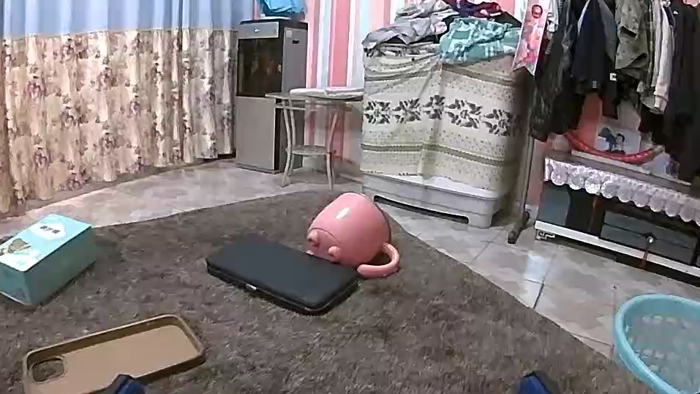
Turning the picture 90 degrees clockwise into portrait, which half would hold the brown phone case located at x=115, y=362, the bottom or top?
top

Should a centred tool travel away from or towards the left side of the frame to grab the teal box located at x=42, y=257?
towards

